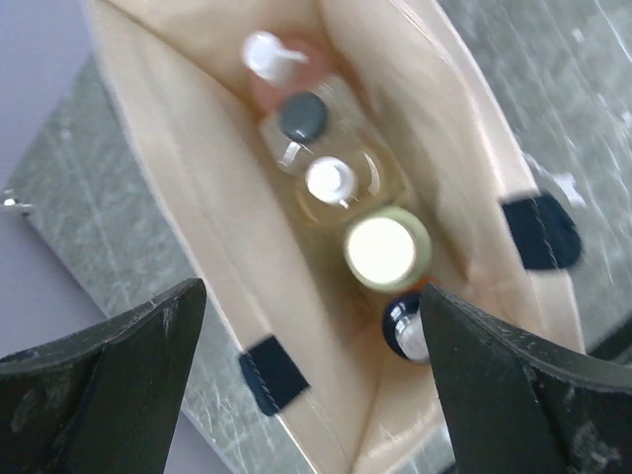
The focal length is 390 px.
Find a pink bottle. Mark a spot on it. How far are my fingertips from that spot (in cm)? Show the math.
Where the fingertips would meet: pixel (318, 288), depth ~ 14.9 cm
Pink bottle: pixel (272, 59), depth ~ 29.1 cm
Ahead = object depth - fingertip depth = 29.1 - 14.9 = 14.2 cm
Right of the fingertips ~ -3.4 cm
Down from the fingertips ~ -15.5 cm
Distance = sqrt(ahead**2 + right**2 + down**2) = sqrt(14.2**2 + (-3.4)**2 + (-15.5)**2) = 21.3 cm
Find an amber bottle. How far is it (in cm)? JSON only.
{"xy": [331, 181], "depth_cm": 25.7}
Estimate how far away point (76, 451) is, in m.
0.071
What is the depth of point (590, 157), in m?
0.377
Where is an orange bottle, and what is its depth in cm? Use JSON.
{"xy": [405, 328], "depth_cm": 25.9}
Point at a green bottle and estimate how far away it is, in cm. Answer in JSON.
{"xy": [384, 247], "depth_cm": 27.9}
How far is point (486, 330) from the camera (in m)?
0.096
